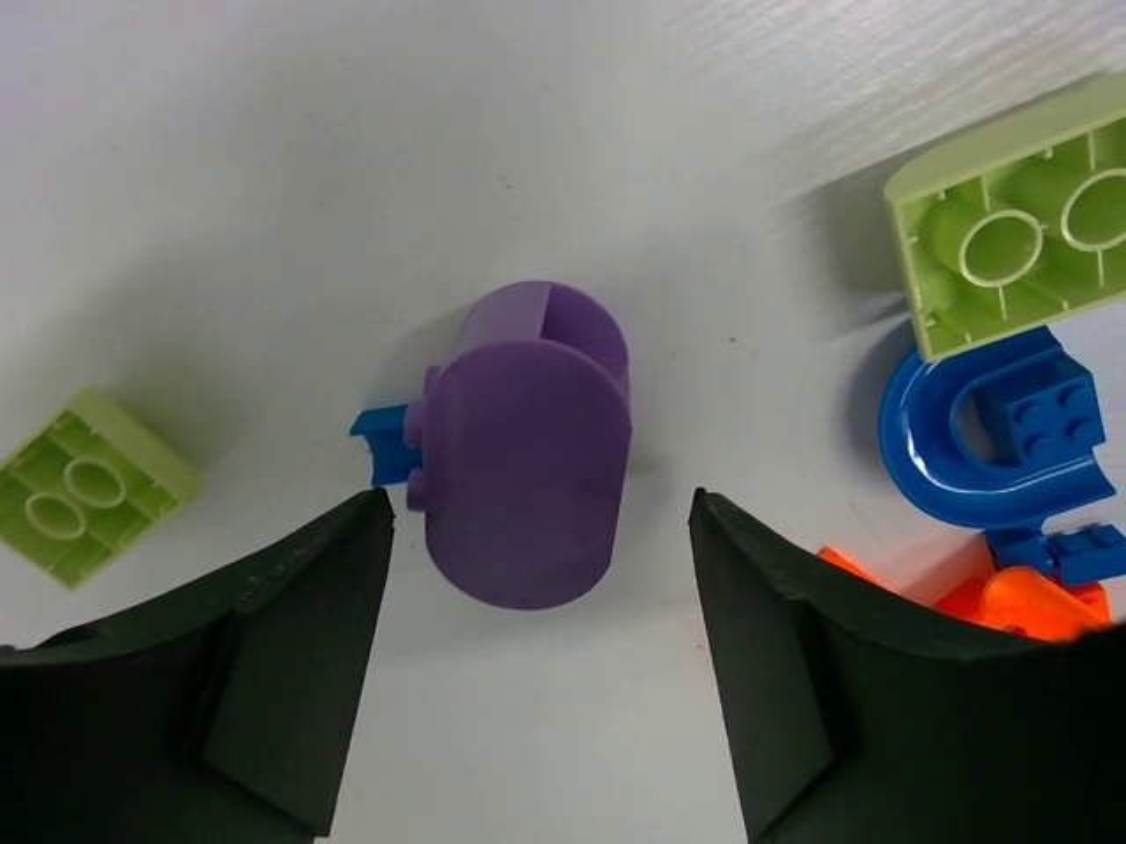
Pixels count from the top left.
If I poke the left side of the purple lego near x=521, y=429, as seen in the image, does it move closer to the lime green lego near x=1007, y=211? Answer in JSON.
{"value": "yes"}
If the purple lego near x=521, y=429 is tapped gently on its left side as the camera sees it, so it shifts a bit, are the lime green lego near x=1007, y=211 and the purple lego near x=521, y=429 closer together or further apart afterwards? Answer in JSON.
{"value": "closer together"}
